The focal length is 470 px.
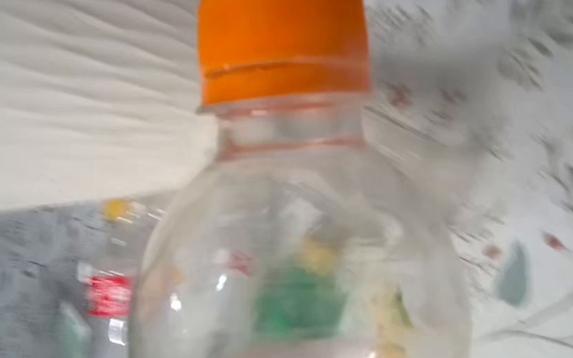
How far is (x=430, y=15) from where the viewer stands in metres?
0.272

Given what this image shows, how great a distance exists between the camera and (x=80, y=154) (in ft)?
0.958

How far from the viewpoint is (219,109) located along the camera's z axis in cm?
8.1

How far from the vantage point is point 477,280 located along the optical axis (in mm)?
254

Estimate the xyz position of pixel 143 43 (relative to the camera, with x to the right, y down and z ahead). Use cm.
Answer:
(-8.6, -7.7, 28.8)

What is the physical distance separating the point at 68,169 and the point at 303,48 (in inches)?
10.14

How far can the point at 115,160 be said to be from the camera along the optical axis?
0.314 m

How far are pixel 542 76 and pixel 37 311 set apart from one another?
649 millimetres

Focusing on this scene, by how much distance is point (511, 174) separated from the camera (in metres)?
0.242

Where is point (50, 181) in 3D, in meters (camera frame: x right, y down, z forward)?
(-0.144, 0.001, 0.295)

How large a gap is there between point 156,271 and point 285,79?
1.45 inches

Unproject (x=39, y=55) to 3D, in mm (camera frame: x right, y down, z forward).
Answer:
(-125, -59, 245)

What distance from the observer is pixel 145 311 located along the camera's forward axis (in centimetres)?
7.9

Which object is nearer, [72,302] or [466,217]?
[466,217]

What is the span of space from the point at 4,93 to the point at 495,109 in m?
0.253

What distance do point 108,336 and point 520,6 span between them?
38.9 centimetres

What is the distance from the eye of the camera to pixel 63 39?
25.2 centimetres

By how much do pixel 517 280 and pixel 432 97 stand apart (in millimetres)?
107

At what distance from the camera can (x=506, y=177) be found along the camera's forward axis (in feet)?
0.798
